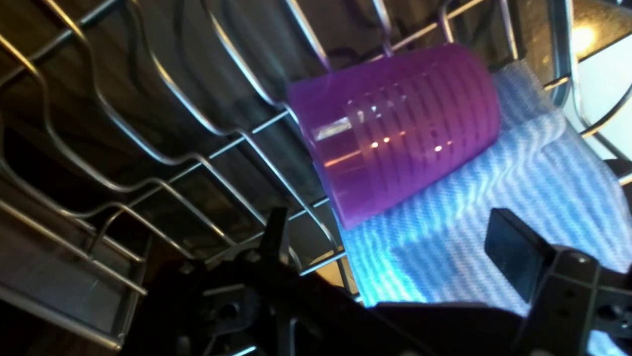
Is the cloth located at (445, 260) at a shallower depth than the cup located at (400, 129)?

no

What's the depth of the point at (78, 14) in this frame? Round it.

Close to 17 centimetres.

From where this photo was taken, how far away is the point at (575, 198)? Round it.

18 centimetres.

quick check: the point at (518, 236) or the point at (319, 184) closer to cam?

It's the point at (518, 236).

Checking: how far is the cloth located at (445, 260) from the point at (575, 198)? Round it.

Just about 7 centimetres.

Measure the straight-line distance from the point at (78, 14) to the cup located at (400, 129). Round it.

They're about 16 centimetres apart.

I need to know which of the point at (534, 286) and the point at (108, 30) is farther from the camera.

The point at (108, 30) is further.

